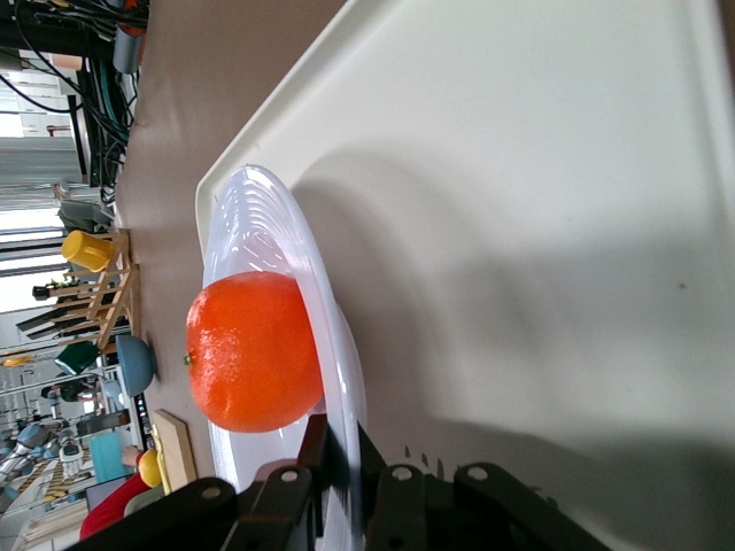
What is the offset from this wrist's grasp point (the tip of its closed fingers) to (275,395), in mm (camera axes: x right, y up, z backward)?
(-26, 14, -7)

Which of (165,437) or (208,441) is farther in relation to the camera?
(165,437)

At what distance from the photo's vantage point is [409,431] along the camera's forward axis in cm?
19.3

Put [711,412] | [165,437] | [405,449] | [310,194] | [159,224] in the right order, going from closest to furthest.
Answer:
[711,412] < [405,449] < [310,194] < [159,224] < [165,437]

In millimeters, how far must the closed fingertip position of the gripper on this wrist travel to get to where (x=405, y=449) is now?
46

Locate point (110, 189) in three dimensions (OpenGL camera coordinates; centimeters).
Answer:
(-58.0, 19.6, -98.7)

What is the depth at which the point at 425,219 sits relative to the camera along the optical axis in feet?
0.54

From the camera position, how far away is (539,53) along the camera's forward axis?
4.63 inches

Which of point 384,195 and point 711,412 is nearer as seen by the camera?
point 711,412

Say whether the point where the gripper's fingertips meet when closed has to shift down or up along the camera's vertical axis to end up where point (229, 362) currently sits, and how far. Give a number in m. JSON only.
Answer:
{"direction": "up", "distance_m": 0.027}

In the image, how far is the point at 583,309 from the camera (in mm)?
118

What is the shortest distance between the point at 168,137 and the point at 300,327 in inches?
16.62

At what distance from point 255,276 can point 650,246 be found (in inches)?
5.65

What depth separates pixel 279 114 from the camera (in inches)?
9.54

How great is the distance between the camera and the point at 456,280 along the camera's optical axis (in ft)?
0.51

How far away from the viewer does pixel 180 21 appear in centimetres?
39.4

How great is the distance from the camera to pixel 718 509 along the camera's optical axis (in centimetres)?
9.9

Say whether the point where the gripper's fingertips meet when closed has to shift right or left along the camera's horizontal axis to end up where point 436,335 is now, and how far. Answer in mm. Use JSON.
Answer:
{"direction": "right", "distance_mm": 36}

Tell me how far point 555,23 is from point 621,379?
0.09 m

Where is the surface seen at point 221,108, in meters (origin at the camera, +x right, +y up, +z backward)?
(-0.115, 0.130, -0.340)

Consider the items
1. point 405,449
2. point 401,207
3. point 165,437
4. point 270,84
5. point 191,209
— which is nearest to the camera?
point 401,207

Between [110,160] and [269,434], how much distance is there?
837 mm

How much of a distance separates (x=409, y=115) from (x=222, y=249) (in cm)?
13.6

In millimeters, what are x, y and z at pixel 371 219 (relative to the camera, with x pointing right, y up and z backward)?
(1, 25, -193)

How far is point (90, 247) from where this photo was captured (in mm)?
894

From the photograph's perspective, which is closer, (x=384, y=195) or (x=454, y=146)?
(x=454, y=146)
